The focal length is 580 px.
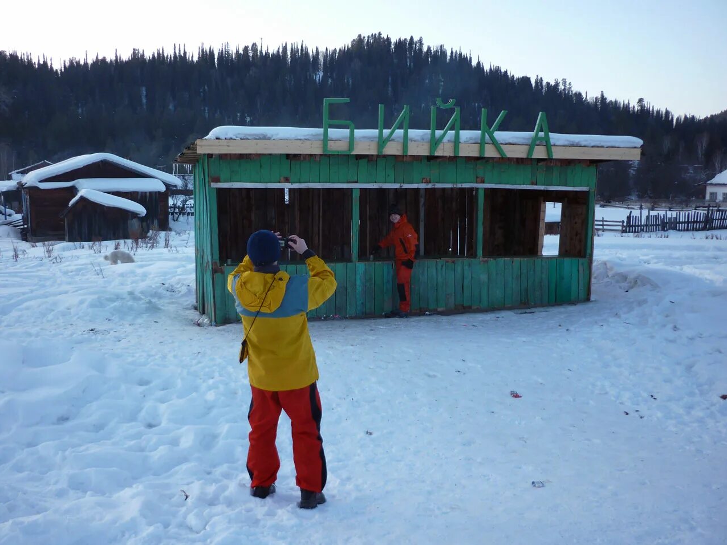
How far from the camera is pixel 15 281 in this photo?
10.9 meters

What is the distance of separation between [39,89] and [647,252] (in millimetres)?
84000

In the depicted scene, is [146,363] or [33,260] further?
[33,260]

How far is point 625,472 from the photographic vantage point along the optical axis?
4.23 m

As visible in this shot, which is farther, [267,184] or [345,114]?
[345,114]

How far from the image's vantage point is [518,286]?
9.38 metres

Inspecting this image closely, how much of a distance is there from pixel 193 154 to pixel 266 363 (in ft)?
18.8

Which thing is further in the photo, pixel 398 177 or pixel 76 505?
pixel 398 177

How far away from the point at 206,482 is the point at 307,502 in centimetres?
82

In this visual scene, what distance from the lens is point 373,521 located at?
3475 millimetres

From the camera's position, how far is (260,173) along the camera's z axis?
8118mm

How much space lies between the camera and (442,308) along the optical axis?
29.9 feet

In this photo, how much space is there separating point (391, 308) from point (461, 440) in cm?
423

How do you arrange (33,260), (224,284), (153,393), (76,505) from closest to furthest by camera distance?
(76,505) < (153,393) < (224,284) < (33,260)

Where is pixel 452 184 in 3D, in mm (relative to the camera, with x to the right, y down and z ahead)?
(1363, -1351, 8890)

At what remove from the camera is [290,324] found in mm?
3500

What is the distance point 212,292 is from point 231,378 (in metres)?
2.53

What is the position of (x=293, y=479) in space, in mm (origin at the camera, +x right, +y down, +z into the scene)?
(-483, 1437, 4024)

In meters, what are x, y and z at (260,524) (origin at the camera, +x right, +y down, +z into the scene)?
(-0.60, 1.47, 3.38)

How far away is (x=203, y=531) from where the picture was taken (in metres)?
3.29

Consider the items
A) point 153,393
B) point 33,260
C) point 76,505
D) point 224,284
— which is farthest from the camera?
point 33,260

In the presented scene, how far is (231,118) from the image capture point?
257 feet

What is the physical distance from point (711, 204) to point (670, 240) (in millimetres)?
34930
